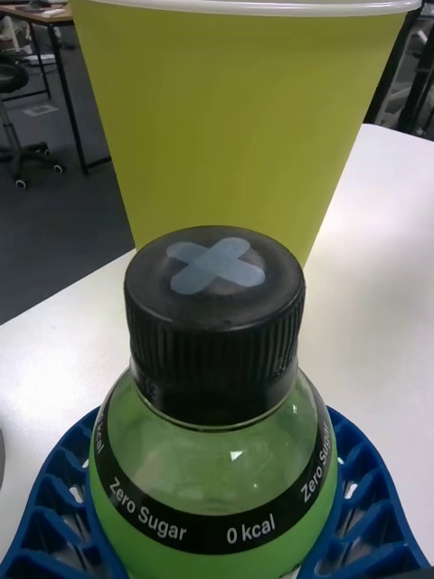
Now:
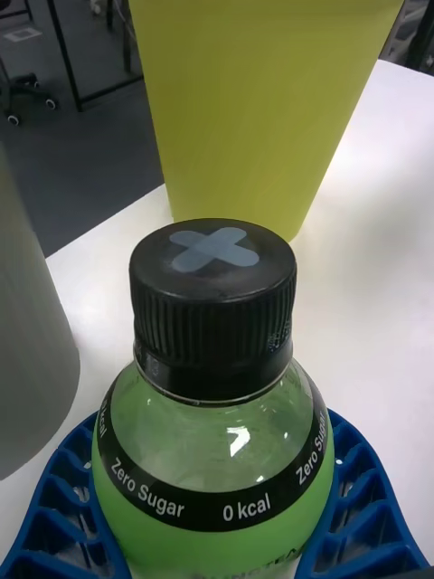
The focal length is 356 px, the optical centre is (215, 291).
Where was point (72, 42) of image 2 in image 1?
[84, 116]
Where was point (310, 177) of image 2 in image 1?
[298, 233]
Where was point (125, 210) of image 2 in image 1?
[93, 270]
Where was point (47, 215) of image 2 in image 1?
[43, 274]
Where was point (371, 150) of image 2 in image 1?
[369, 207]
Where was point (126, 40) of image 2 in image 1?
hidden
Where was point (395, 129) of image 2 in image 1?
[393, 186]
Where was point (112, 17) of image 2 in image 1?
hidden
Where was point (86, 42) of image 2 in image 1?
[97, 116]
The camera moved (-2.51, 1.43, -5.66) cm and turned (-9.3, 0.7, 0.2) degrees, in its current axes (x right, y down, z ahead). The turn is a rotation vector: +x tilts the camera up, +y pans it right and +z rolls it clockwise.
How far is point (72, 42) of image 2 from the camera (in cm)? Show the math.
Match in image 1: (84, 116)
Lens distortion: small
With the camera's turn undone = (84, 116) rotated by (9.3, -0.7, -0.2) degrees = (65, 37)
Disparity in x = 65 - 72 = -7 px, too small to triangulate
Depth: about 232.6 cm
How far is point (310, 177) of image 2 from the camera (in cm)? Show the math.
Match in image 1: (298, 233)
Lens distortion: small
With the camera's turn undone = (298, 233) rotated by (9.3, -0.7, -0.2) degrees = (296, 171)
Disparity in x = 296 - 310 = -14 px
Pixels from centre = 296 - 215 = 81 px
Depth = (focal length * move right - pixels from centre * move ahead) / disparity = (356 * (-2.51) - 81 * (-5.66)) / (-14) = (-893.56 - (-458.46)) / (-14) = -435.1 / (-14) = 31.1 cm
